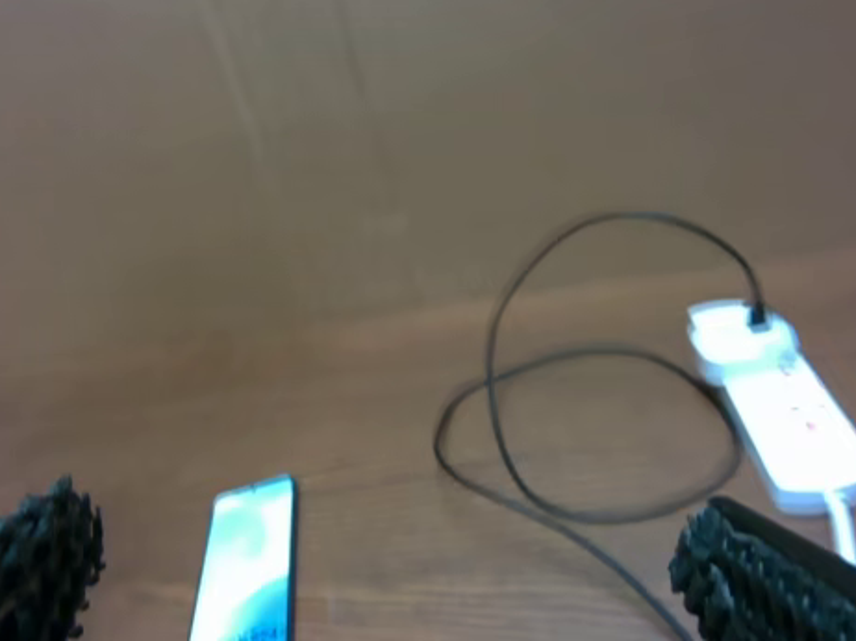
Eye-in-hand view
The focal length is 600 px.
Question: How would the gripper need to translate, in its own coordinates, for its tips to touch the phone, in cm?
Answer: left: 11.8cm / down: 30.0cm / forward: 24.8cm

